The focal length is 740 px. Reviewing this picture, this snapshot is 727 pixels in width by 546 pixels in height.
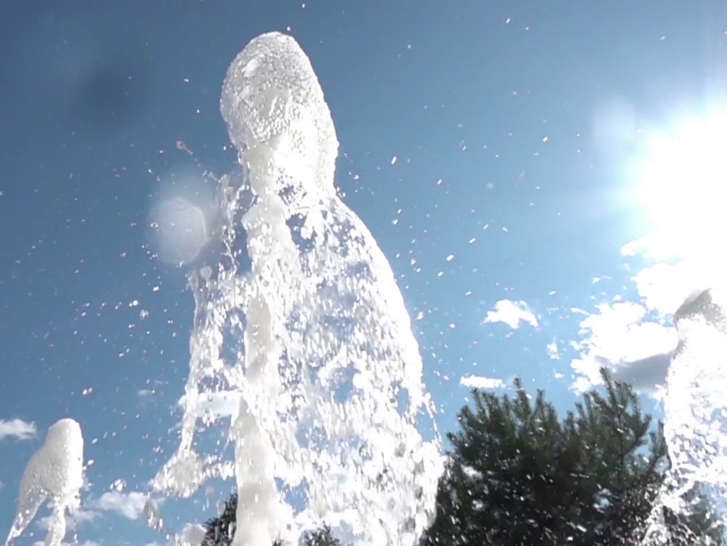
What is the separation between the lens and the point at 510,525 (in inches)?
538

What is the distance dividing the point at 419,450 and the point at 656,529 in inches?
428

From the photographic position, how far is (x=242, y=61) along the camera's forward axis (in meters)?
6.43

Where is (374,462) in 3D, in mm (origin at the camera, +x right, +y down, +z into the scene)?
(72, 1286, 4996)

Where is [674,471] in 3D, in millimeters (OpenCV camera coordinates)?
(4973, 3172, 12012)

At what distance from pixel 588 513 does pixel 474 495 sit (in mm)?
2200

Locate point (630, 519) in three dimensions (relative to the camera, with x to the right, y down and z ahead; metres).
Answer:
(4.77, 4.41, 13.39)

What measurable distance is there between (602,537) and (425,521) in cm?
912

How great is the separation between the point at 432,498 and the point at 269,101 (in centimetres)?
352

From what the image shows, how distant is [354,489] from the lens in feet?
16.3

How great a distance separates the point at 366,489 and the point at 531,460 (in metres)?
9.96

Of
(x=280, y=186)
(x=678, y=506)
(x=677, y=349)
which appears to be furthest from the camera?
(x=678, y=506)

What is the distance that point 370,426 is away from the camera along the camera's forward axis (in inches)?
200

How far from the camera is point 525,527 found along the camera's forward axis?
1352cm

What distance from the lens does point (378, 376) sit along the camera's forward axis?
17.2 ft

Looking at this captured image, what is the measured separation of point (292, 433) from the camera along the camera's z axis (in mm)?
5109

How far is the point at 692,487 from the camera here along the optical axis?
462 inches

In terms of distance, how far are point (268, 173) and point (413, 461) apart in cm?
272

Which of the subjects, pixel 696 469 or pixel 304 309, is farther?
pixel 696 469

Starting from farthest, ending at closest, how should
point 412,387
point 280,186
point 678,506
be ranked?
1. point 678,506
2. point 280,186
3. point 412,387

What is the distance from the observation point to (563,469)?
13.8m

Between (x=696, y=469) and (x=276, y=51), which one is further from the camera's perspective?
(x=696, y=469)

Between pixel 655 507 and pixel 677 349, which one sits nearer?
pixel 677 349
